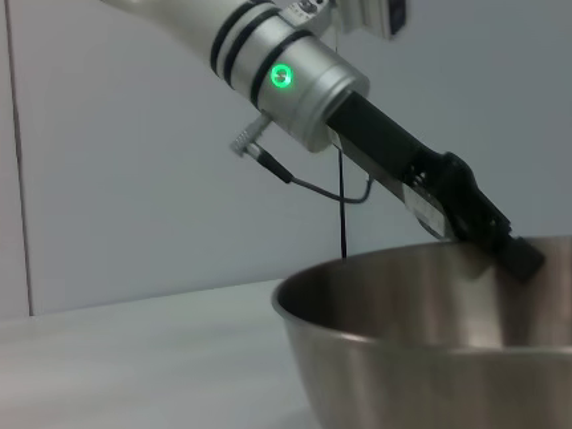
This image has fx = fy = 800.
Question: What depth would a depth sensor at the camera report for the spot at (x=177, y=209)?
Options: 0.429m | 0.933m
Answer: 0.933m

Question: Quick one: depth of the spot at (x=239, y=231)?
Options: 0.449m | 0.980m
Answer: 0.980m

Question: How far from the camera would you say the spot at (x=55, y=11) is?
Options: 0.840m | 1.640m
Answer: 0.840m

